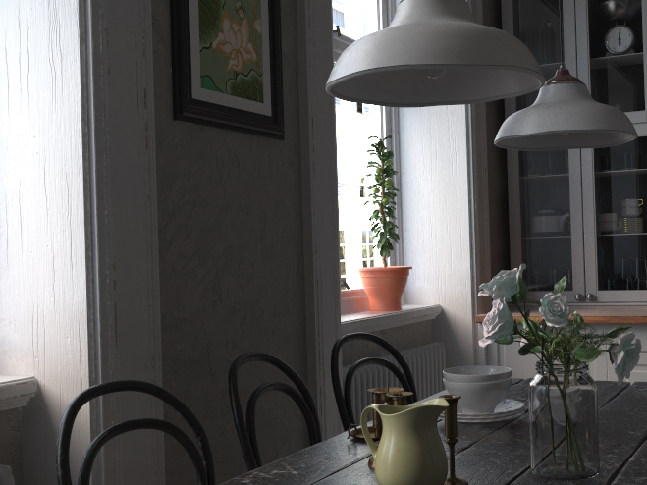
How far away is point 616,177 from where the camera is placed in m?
4.31

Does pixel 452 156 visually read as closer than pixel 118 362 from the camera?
No

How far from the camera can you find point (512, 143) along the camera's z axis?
7.91 ft

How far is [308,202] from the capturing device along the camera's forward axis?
2.88 metres

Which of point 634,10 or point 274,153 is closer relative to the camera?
point 274,153

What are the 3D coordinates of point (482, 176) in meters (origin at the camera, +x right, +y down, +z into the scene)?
(0.80, -0.34, 4.35)

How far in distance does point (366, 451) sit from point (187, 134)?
0.99 m

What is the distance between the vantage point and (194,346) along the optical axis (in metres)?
2.39

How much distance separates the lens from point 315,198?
2904mm

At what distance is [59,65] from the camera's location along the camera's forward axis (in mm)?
2099

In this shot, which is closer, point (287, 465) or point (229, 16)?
point (287, 465)

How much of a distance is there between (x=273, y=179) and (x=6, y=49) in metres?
0.87

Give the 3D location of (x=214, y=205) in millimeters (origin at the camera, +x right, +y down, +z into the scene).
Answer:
(-303, -103, 2485)

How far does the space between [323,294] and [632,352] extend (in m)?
1.48

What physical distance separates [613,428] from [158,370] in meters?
1.13

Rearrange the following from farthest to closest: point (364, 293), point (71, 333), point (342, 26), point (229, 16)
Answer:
point (342, 26) → point (364, 293) → point (229, 16) → point (71, 333)

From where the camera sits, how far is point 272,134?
273 cm

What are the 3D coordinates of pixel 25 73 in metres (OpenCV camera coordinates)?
(-0.71, -0.40, 2.15)

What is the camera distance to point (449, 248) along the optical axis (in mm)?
4287

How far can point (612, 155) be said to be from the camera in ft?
14.2

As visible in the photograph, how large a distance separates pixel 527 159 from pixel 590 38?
0.70 m

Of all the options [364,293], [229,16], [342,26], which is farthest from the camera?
[342,26]

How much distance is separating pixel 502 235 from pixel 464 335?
2.34ft
